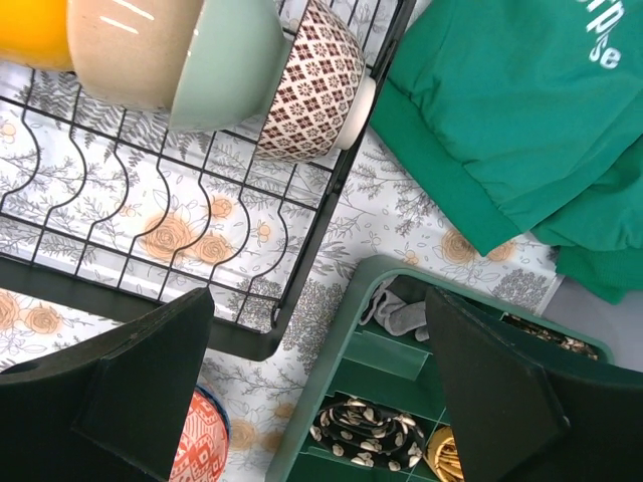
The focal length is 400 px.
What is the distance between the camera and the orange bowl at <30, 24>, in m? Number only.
0.220
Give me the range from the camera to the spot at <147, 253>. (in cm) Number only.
36.1
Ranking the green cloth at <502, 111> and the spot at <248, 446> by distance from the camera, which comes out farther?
spot at <248, 446>
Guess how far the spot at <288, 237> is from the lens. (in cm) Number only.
37.0
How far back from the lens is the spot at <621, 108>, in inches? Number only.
11.9
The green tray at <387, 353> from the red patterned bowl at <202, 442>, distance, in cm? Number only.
19.2
